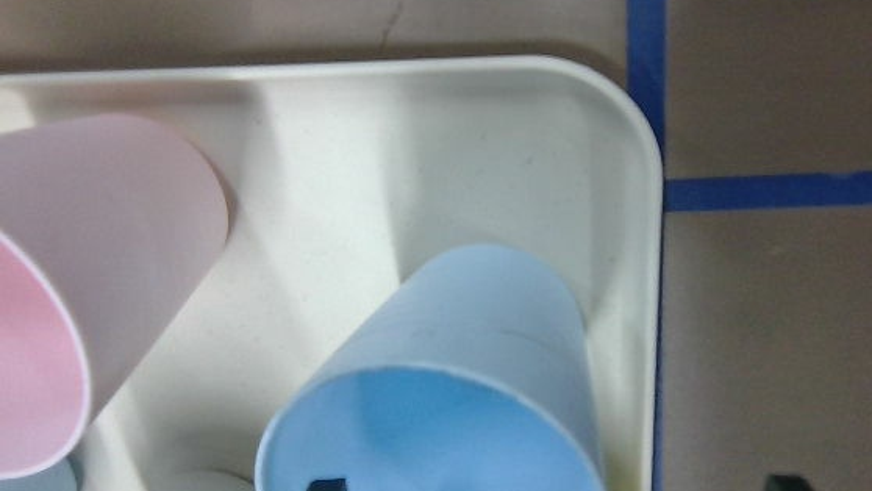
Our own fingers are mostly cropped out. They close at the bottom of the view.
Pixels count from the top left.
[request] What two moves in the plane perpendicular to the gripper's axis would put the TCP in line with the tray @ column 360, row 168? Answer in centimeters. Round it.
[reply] left 5 centimeters, then up 7 centimeters
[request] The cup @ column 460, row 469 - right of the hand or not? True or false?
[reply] false
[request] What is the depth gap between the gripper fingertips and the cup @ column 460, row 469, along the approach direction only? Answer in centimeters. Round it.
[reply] 4 centimeters
